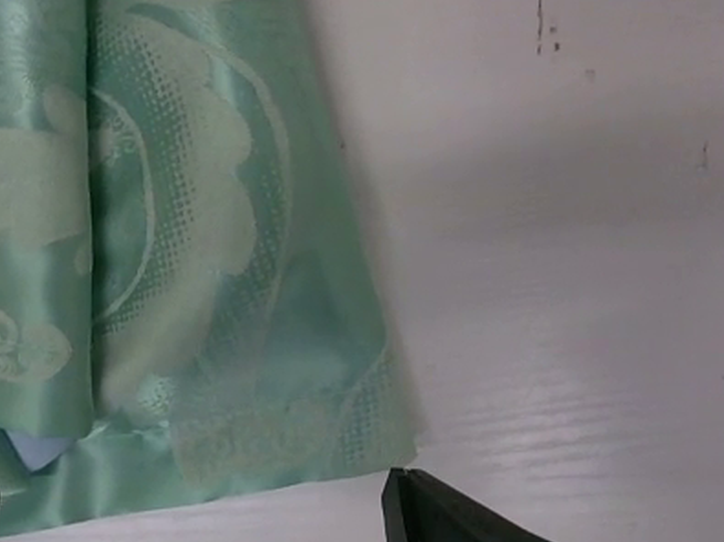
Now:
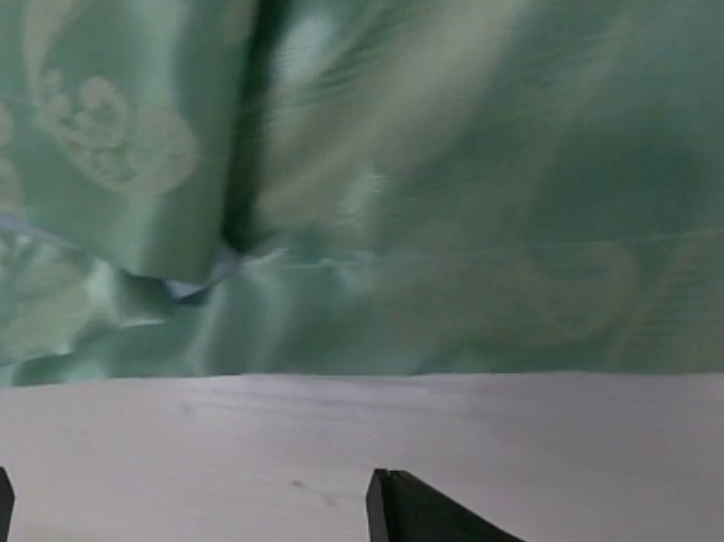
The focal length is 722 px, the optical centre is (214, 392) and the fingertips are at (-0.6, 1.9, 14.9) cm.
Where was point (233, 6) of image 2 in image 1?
[79, 253]
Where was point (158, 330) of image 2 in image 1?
[20, 498]
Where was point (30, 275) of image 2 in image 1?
out of view
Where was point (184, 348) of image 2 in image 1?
[41, 508]
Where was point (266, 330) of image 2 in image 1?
[100, 485]
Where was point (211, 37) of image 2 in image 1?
[68, 274]
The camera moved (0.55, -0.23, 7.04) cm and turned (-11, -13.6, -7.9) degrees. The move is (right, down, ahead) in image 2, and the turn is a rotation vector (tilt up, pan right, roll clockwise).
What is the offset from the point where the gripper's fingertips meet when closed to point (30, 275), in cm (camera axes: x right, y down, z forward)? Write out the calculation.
Same point in image 1: out of view, so can't triangulate
Estimated depth ≈ 20.0 cm
Right of the camera = (x - centre x) * depth / focal length = (30 - 214) * 20.0 / 722 = -5.1 cm
Down from the camera = (y - centre y) * depth / focal length = (275 - 392) * 20.0 / 722 = -3.2 cm
From the fingertips = (right, down, depth) - fingertips = (-5.1, -3.2, 20.0) - (-0.6, 1.9, 14.9) = (-4.5, -5.1, 5.1) cm
Would the fingertips close on that exact spot? no
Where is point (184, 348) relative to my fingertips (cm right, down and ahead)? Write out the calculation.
Same point in image 1: (41, 508)
Lens distortion: small, but the point shifts too little to triangulate reliably
Estimated depth ≈ 19.0 cm
Right of the camera = (x - centre x) * depth / focal length = (184 - 214) * 19.0 / 722 = -0.8 cm
Down from the camera = (y - centre y) * depth / focal length = (348 - 392) * 19.0 / 722 = -1.2 cm
From the fingertips = (right, down, depth) - fingertips = (-0.8, -1.2, 19.0) - (-0.6, 1.9, 14.9) = (-0.2, -3.1, 4.1) cm
Would the fingertips close on that exact spot? no
